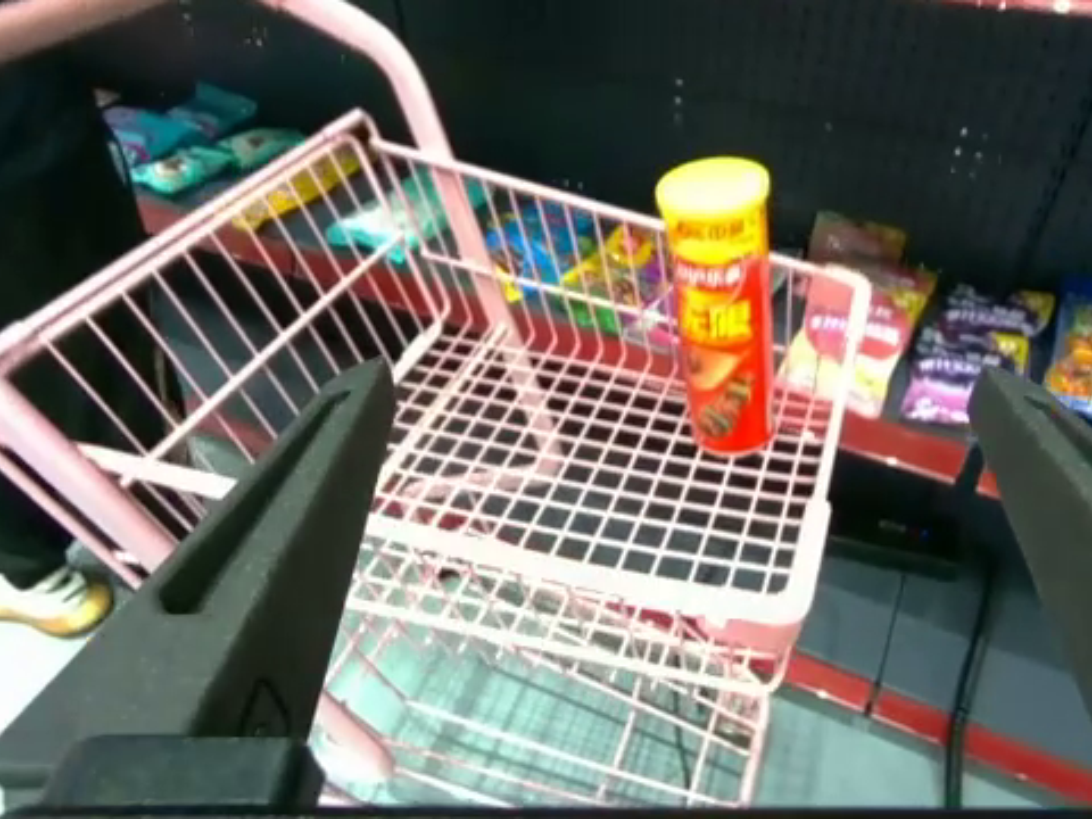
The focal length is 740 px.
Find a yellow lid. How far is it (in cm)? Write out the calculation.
Position in the image: (715, 185)
Endpoints: (656, 197), (767, 175)
Apparent size = √((767 - 656)² + (197 - 175)²) = 113 px
Real size ≈ 6.9 cm
Distance from the camera = focal length × real size / apparent size = 740 × 6.9 / 113 = 45.2 cm
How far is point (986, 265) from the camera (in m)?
0.887
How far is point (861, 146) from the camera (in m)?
0.859
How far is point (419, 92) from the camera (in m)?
0.618
